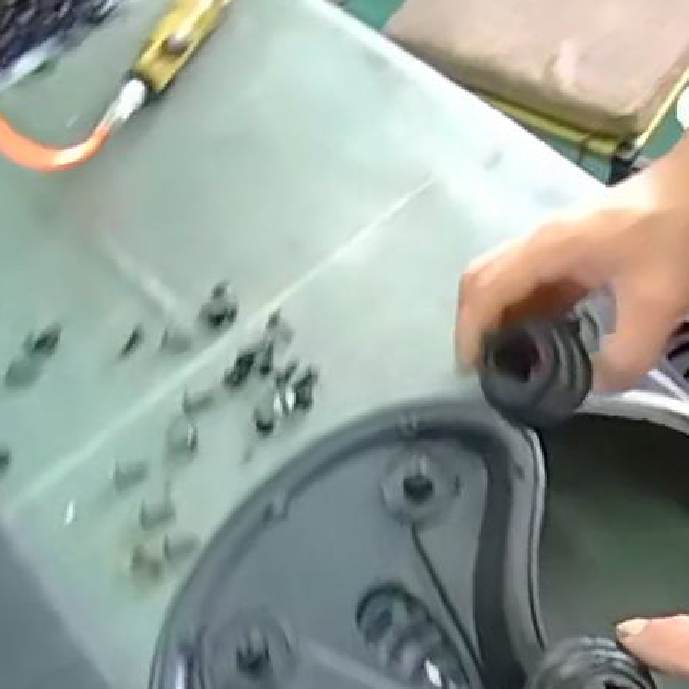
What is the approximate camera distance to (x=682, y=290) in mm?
395

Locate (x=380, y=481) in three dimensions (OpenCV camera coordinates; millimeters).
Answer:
(21, 76, 539)

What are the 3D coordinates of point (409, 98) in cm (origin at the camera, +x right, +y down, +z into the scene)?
(5.6, -21.3, 79.4)

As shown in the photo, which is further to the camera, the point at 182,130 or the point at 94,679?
the point at 182,130

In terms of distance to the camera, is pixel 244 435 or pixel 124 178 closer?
pixel 244 435

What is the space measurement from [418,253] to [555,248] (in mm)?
292

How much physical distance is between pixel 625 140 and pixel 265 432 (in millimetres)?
579

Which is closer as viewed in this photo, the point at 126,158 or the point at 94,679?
the point at 94,679

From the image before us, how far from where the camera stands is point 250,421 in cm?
63.2

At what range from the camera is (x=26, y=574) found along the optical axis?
1.921 ft

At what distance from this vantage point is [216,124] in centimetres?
77.8

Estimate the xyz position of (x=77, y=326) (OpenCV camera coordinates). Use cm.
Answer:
(-19.1, -1.4, 68.5)

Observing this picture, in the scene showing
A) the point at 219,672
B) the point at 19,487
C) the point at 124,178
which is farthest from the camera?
the point at 124,178

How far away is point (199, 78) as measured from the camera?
797 mm

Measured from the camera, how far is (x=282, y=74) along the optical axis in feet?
2.66

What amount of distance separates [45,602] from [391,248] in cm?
32.7

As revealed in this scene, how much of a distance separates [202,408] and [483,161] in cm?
28.8

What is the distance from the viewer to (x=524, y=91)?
1018 mm

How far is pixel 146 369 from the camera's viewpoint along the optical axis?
26.02 inches

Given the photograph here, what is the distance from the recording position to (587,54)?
1039mm

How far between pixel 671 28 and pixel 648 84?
0.09 m

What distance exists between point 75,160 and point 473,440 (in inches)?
15.53

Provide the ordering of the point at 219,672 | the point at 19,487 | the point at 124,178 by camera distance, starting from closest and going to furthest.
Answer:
the point at 219,672 → the point at 19,487 → the point at 124,178
